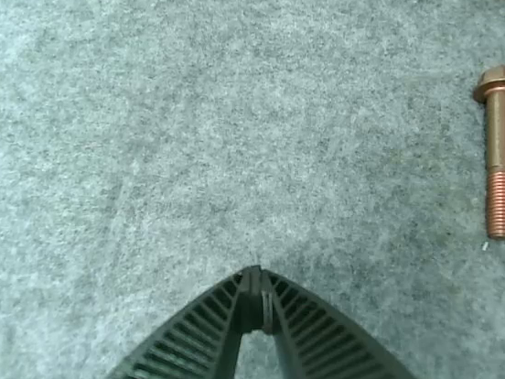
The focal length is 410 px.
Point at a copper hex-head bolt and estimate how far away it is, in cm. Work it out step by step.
Pixel: (501, 86)
Edge pixels: (487, 230), (501, 65)
Size in the image = √((501 − 487)² + (230 − 65)²) = 166 px
Physical size ≈ 7.3 cm
Depth = focal length × physical size ÷ size in the image = 410 × 7.3 ÷ 166 = 18.0 cm
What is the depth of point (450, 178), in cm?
17.8
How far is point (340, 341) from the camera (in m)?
0.095
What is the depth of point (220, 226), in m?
0.167
